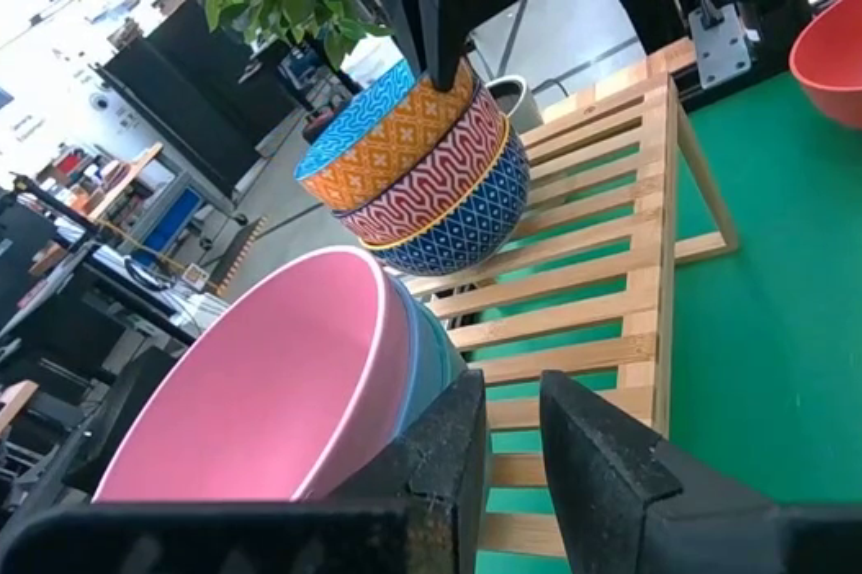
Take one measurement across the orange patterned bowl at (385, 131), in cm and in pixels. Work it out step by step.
Physical size ~ 8.5 cm
Opposite edges: (319, 197), (432, 83)
Size in the image = sqrt((432 - 319)**2 + (197 - 83)**2) = 161 px
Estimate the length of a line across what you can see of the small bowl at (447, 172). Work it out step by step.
Physical size ~ 10.6 cm
Opposite edges: (361, 238), (501, 112)
Size in the image = sqrt((501 - 361)**2 + (238 - 112)**2) = 188 px
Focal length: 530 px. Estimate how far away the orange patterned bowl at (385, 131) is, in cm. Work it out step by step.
Distance = focal length * physical size / size in the image = 530 * 8.5 / 161 = 28.0 cm
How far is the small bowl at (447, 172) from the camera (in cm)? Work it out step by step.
Distance = focal length * physical size / size in the image = 530 * 10.6 / 188 = 29.9 cm
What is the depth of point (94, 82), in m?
4.578
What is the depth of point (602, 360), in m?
0.238
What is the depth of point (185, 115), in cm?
488.8
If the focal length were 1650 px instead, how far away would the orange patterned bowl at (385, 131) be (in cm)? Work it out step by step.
Distance = focal length * physical size / size in the image = 1650 * 8.5 / 161 = 87.1 cm
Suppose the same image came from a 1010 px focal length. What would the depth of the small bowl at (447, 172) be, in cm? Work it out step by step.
Distance = focal length * physical size / size in the image = 1010 * 10.6 / 188 = 56.9 cm
